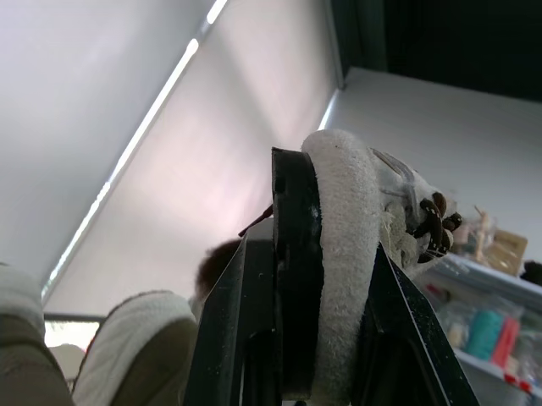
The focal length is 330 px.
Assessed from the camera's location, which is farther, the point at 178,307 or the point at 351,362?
the point at 178,307

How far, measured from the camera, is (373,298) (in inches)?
2.49

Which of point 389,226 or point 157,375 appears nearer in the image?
point 389,226

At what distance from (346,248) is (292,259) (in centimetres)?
1.0

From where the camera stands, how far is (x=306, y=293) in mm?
63

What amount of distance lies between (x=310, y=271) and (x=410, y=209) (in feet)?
0.213

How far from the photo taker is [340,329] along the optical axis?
0.199 ft

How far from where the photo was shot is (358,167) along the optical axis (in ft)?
0.235

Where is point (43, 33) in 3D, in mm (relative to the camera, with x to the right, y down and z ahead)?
(-574, -422, 835)

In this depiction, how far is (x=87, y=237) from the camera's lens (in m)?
1.100

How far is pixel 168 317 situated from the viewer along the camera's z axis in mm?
276

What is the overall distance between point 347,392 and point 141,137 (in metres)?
1.218

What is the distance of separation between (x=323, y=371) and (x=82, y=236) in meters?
1.193

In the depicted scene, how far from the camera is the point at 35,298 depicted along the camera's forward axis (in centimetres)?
19.0

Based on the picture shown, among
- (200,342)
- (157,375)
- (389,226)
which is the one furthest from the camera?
(157,375)

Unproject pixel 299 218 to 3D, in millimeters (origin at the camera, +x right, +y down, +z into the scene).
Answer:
(6, 4, 67)

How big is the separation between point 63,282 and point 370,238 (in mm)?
1248

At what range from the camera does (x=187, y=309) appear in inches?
11.67

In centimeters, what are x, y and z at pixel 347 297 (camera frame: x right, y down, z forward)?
(1.4, 1.8, 6.1)

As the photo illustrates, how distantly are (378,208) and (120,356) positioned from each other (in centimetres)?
26.4

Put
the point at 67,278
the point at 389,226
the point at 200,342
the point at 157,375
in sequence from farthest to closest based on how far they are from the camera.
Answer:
1. the point at 67,278
2. the point at 157,375
3. the point at 389,226
4. the point at 200,342

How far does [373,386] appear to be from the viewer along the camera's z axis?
0.195 ft

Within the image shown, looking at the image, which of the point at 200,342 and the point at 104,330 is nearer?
the point at 200,342
